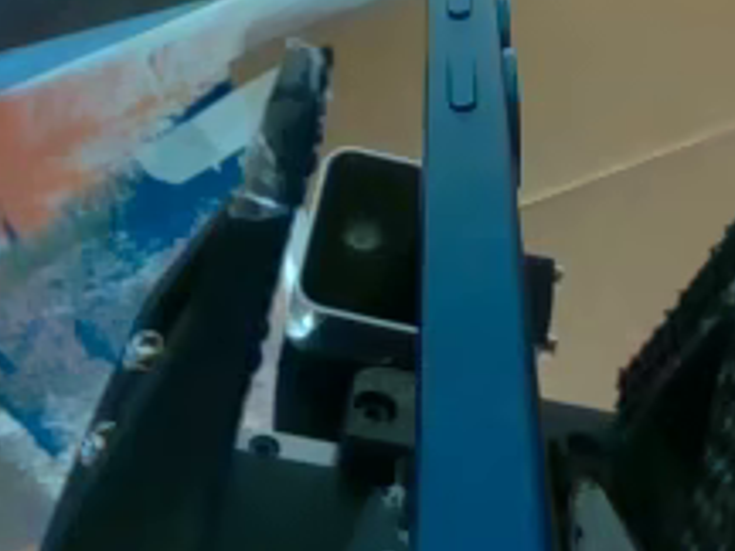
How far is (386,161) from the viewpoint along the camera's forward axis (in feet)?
0.825

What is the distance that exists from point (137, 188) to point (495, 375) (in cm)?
100.7

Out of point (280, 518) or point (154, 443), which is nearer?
point (154, 443)

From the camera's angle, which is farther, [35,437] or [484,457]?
[35,437]

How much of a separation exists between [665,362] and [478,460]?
0.108 m

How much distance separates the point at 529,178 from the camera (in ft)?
3.066

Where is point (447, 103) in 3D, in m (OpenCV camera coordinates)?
(0.009, -0.018, 0.117)

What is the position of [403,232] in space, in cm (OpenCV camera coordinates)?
(0.8, -1.0, 24.2)

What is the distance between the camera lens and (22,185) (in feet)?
3.645

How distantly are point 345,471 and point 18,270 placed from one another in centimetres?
98.1

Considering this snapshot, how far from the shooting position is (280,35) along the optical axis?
1.008 metres

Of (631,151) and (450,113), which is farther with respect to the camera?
(631,151)

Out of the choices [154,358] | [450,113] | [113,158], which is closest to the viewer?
[450,113]

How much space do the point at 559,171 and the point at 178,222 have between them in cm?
36.4

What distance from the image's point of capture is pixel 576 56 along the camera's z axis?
911 mm

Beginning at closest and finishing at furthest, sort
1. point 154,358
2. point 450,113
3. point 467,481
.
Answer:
point 467,481
point 450,113
point 154,358

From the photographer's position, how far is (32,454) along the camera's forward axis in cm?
112.3

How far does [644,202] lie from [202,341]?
0.800 meters

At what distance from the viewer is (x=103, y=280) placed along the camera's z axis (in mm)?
1084

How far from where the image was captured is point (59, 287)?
1.102 m

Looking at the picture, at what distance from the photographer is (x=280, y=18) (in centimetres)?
100.6

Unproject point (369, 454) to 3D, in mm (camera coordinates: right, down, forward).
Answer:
(1, 30, 196)
